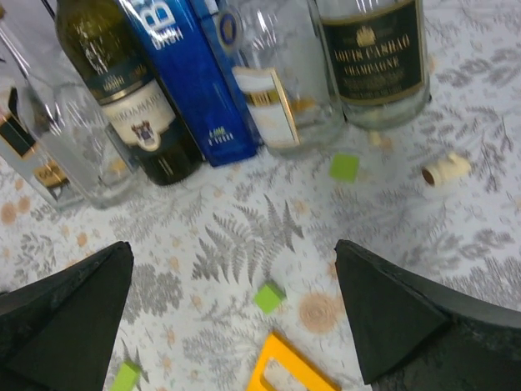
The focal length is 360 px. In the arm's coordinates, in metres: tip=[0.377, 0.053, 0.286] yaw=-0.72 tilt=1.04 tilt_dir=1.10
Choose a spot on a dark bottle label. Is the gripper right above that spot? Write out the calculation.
Dark bottle label: pixel (375, 47)
Where the gripper would land: (331, 245)
Offset right in the picture ≈ 0.058 m
Offset up in the picture ≈ 0.165 m
Picture right, in the arm's axes = (cos(yaw), sin(yaw)) = (cos(-0.72), sin(-0.72)) = (0.752, -0.659)
Picture up, in the arm's axes = (-sin(yaw), cos(yaw)) = (0.659, 0.752)
Move = offset right × picture right + offset up × picture up = 0.058 × (0.752, -0.659) + 0.165 × (0.659, 0.752) = (0.152, 0.086) m
New position = tip + move = (0.377, 0.053) + (0.152, 0.086) = (0.529, 0.139) m
Distance to move = √(0.152² + 0.086²) = 0.175 m
Lined up (within 0.02 m)? 0.175 ≥ 0.02, so no
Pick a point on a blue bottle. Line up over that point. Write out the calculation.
Blue bottle: pixel (162, 18)
Where the gripper would land: (331, 245)
Offset right in the picture ≈ -0.115 m
Offset up in the picture ≈ 0.200 m
Picture right, in the arm's axes = (cos(yaw), sin(yaw)) = (cos(-0.72), sin(-0.72)) = (0.752, -0.659)
Picture up, in the arm's axes = (-sin(yaw), cos(yaw)) = (0.659, 0.752)
Move = offset right × picture right + offset up × picture up = -0.115 × (0.752, -0.659) + 0.200 × (0.659, 0.752) = (0.045, 0.226) m
New position = tip + move = (0.377, 0.053) + (0.045, 0.226) = (0.422, 0.279) m
Distance to move = √(0.045² + 0.226²) = 0.230 m
Lined up to begin with (within 0.02 m)? 0.230 ≥ 0.02, so no
